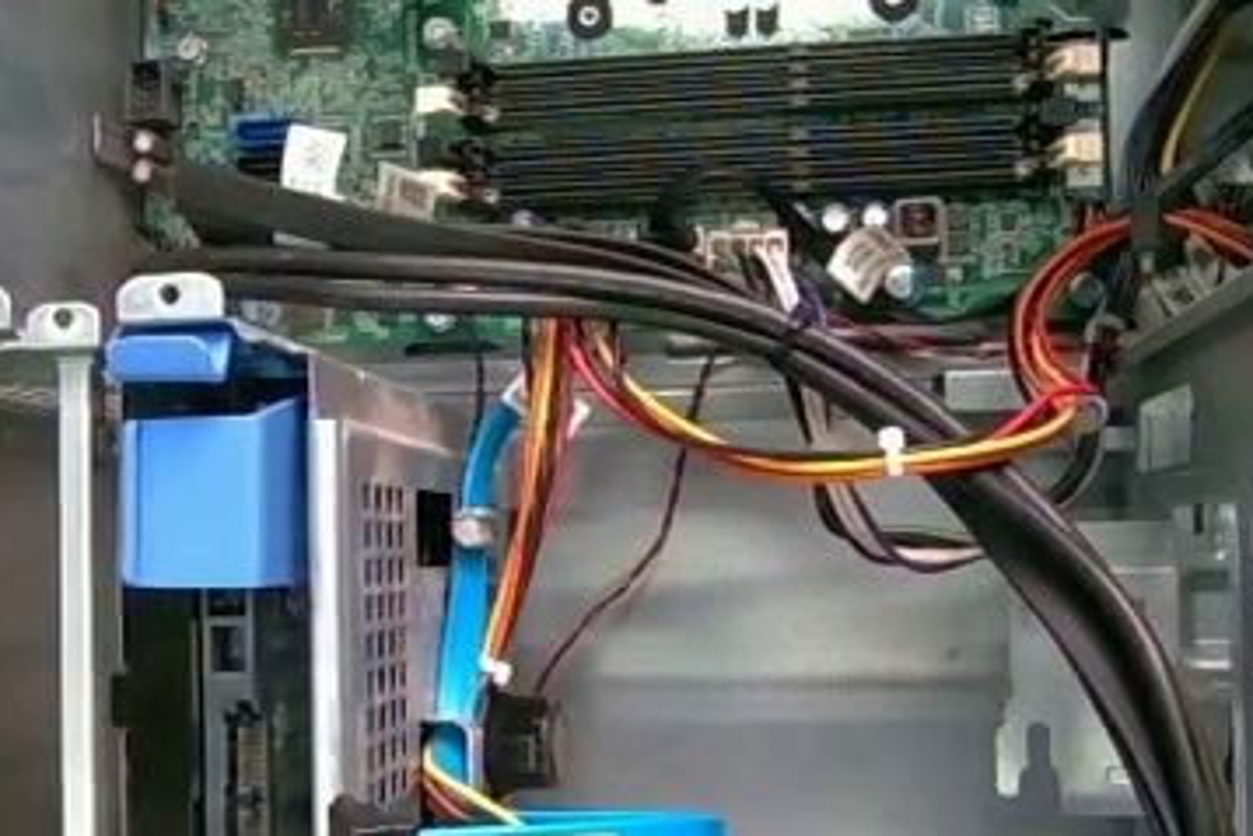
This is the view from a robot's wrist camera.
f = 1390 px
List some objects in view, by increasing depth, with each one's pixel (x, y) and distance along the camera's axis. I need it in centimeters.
orange wire: [635, 404], 27.5 cm
orange wire: [547, 362], 28.7 cm

